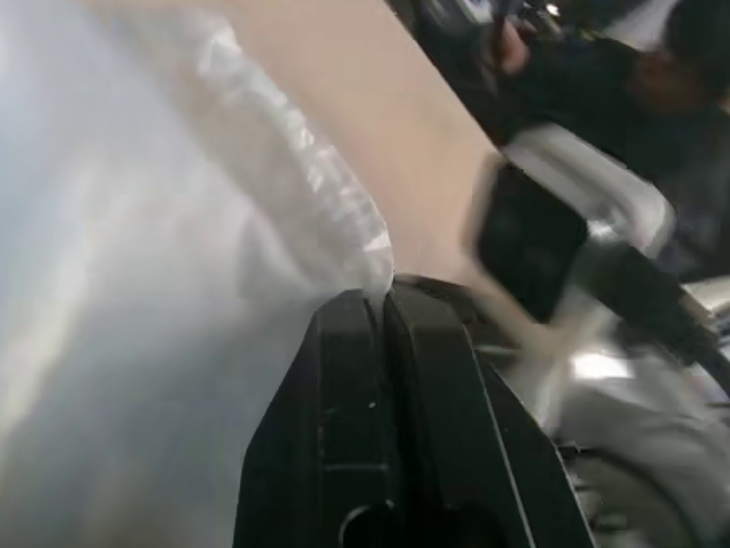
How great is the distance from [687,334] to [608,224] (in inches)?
1.30

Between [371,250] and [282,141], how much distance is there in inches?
1.12

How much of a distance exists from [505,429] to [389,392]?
0.013m

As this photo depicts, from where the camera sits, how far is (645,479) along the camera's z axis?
25.7 cm

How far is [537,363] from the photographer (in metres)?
0.188

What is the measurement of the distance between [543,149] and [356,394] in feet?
0.453

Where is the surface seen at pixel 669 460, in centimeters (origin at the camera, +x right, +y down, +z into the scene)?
(11.8, 7.3, 25.6)

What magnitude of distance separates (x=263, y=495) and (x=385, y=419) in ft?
0.049

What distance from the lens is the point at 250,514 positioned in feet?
0.196

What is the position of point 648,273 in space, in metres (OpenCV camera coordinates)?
(0.071, 0.000, 0.165)

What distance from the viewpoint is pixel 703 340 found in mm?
163

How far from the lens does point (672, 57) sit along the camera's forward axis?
96.3 centimetres

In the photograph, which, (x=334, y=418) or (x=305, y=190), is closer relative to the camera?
(x=334, y=418)

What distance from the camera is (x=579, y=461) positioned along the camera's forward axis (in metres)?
0.246

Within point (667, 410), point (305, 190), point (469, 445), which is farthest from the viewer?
point (667, 410)

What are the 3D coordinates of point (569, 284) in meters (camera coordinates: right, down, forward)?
(0.051, 0.003, 0.165)

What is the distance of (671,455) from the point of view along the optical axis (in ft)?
0.840

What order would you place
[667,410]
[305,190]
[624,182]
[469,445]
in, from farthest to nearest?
1. [667,410]
2. [624,182]
3. [305,190]
4. [469,445]

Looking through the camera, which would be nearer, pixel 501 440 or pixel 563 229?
pixel 501 440

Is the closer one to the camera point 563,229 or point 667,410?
point 563,229

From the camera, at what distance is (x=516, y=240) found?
173mm

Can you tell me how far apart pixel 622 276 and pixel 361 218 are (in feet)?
0.243

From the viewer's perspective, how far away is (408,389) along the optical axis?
7.0 centimetres
